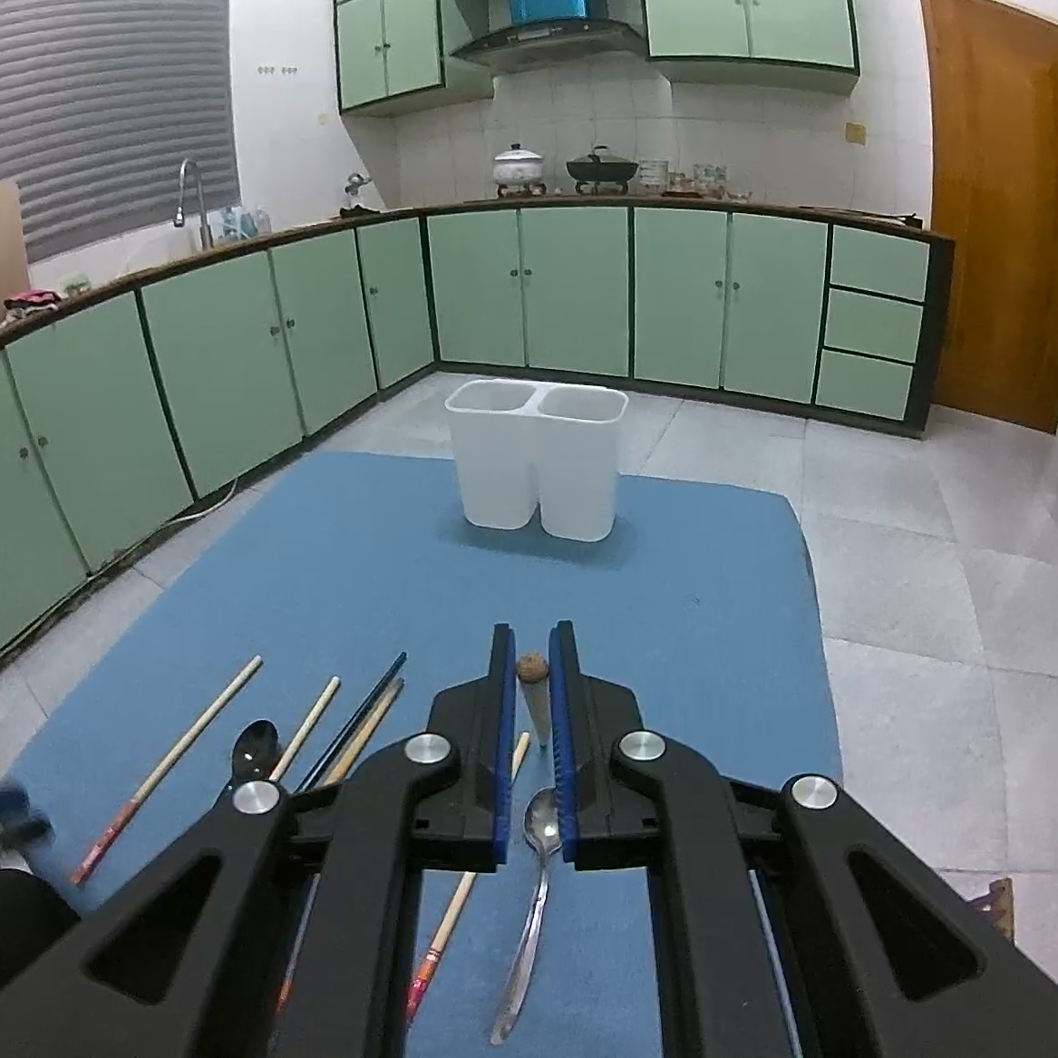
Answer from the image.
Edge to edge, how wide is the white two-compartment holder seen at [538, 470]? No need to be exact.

14 cm wide.

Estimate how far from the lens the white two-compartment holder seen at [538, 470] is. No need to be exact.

That's 48 cm.

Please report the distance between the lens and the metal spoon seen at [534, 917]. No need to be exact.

Close to 22 cm.

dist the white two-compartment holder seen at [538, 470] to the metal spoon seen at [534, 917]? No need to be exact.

35 cm or so.

